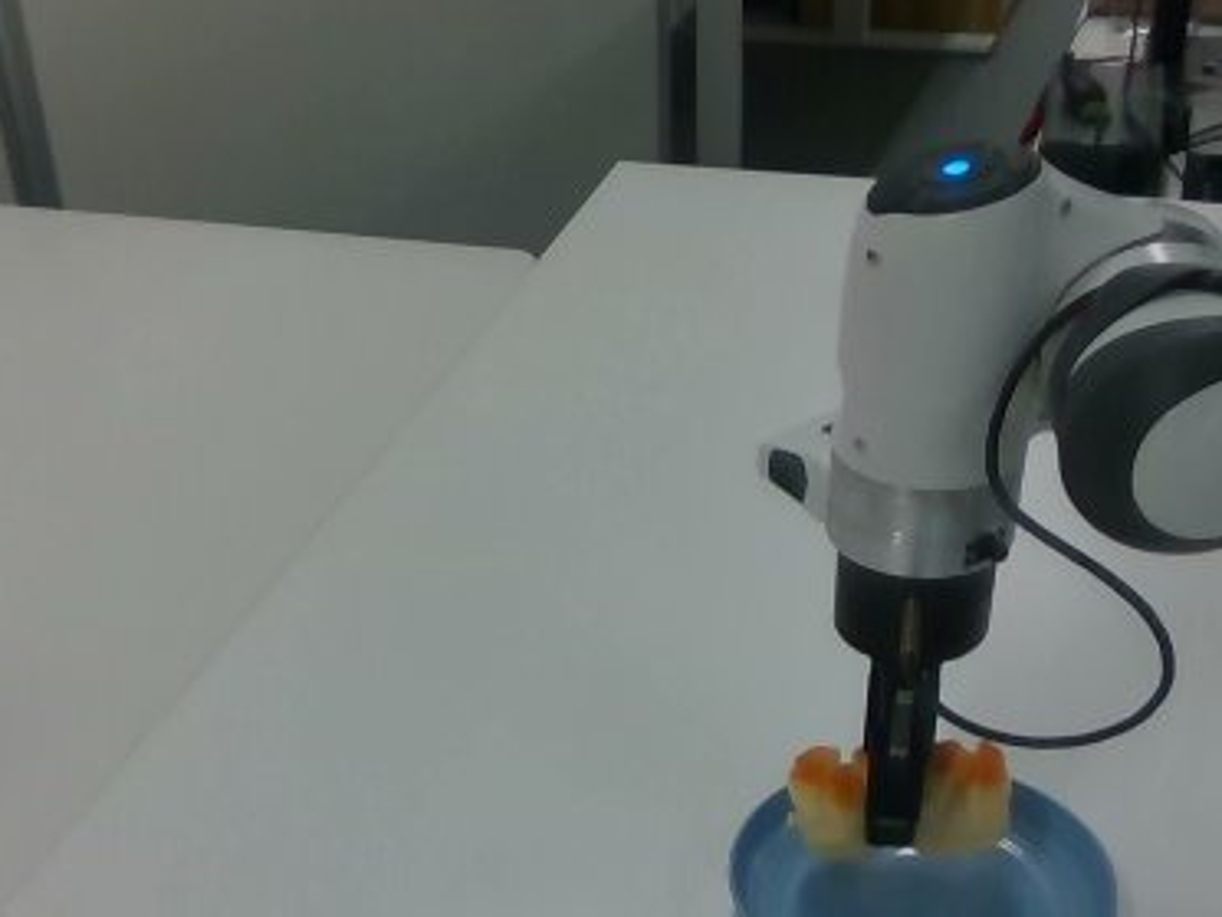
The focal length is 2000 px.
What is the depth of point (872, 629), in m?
0.941
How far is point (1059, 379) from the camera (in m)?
0.828
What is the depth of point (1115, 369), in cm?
78.3
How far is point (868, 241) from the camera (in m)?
0.835
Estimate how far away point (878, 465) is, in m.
0.881
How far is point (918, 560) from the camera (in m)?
0.900
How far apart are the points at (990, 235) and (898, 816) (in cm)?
31.8
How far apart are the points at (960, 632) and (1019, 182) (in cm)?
21.7
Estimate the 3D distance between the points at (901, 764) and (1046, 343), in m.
0.209
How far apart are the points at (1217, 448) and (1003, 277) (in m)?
0.117
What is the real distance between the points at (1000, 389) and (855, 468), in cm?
7.4
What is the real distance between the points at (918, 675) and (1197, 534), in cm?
18.3
